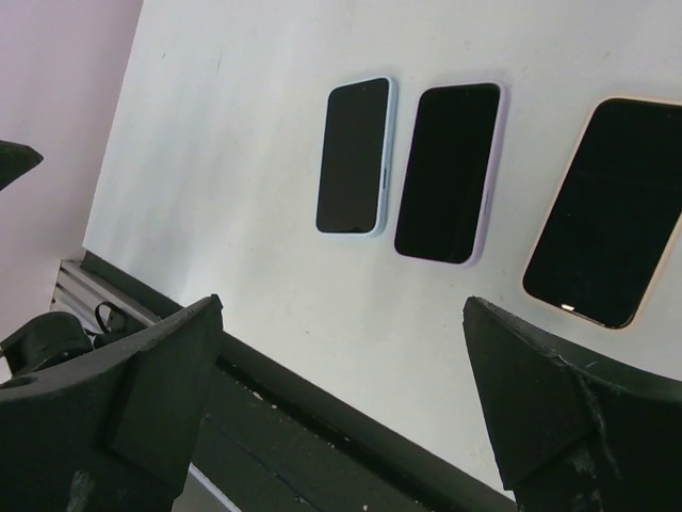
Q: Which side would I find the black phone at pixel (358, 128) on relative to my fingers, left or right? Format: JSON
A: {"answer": "right"}
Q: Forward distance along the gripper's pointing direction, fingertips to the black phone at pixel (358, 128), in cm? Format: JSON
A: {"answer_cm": 25.8}
